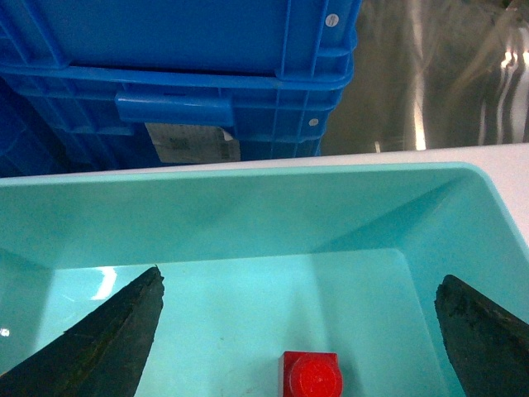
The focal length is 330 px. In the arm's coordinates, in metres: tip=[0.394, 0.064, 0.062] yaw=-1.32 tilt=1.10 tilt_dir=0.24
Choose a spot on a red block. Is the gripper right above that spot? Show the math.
Red block: at (312, 375)
Going straight down, the gripper lands at: (276, 356)
Error right in the image ≈ 0.015 m
Error up in the image ≈ -0.017 m
Image right, in the arm's axes = (cos(yaw), sin(yaw)) = (cos(-1.32), sin(-1.32)) = (0.248, -0.969)
Image up, in the arm's axes = (-sin(yaw), cos(yaw)) = (0.969, 0.248)
Move = error right · image right + error up · image up = 0.015 · (0.248, -0.969) + (-0.017) · (0.969, 0.248) = (-0.013, -0.019) m
New position = tip + move = (0.394, 0.064) + (-0.013, -0.019) = (0.381, 0.045) m
Length of the move = √((-0.013)² + (-0.019)²) = 0.023 m
Lined up (within 0.02 m)? 0.023 ≥ 0.02, so no
